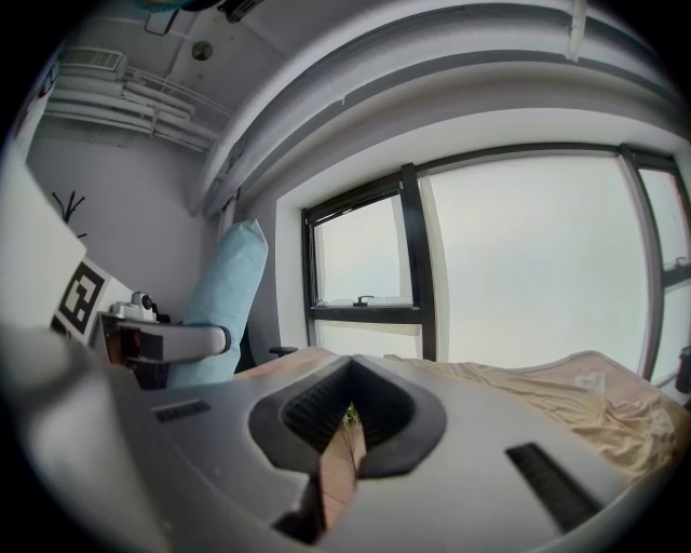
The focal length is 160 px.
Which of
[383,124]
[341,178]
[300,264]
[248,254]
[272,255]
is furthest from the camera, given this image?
[300,264]

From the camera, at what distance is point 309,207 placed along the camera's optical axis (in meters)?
1.36

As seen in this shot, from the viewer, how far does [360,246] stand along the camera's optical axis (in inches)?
45.25

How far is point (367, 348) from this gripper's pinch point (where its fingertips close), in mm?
1083

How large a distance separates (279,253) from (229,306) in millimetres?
1092

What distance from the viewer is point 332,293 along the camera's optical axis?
1.28m

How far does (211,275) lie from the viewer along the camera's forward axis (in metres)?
0.13

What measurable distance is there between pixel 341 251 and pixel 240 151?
169.0 cm

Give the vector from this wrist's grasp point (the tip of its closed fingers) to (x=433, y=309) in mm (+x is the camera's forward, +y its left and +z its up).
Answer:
(677, -445, -132)

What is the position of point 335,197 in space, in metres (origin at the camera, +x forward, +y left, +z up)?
(1.209, 0.111, 0.604)

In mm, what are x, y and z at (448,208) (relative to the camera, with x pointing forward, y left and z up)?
(832, -581, 380)

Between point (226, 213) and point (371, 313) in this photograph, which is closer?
point (371, 313)

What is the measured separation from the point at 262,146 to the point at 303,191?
0.42m

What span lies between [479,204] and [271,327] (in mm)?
1570

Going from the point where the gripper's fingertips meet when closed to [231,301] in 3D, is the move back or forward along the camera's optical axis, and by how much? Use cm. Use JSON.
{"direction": "forward", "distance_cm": 2.7}

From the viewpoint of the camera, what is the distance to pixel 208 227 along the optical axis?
1.53m

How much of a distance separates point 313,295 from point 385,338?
647 mm

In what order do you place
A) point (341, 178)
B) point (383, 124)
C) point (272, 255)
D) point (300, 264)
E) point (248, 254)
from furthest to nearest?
point (300, 264) > point (272, 255) > point (341, 178) > point (383, 124) > point (248, 254)

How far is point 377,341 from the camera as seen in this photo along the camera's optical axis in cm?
103.6

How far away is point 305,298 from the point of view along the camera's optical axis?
4.196ft

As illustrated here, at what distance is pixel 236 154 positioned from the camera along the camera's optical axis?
4.506 ft

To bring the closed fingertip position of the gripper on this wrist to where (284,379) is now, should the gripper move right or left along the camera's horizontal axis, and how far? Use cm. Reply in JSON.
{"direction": "left", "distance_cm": 2.4}

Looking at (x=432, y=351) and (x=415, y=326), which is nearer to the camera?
(x=432, y=351)

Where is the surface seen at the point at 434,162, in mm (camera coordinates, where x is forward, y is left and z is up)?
(809, -516, 675)

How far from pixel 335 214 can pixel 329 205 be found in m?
0.11

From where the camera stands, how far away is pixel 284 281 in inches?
44.93
